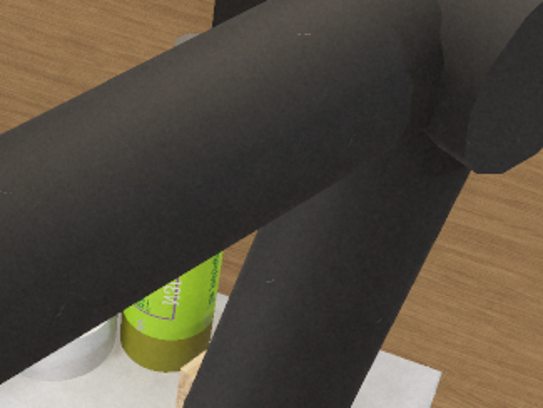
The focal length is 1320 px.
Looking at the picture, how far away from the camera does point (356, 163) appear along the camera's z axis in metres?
0.50

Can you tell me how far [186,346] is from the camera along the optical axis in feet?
3.49

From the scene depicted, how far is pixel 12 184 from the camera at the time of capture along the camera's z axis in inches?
16.31

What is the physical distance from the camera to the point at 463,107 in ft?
1.65

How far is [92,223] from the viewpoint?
42.0cm

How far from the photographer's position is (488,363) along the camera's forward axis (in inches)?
88.99
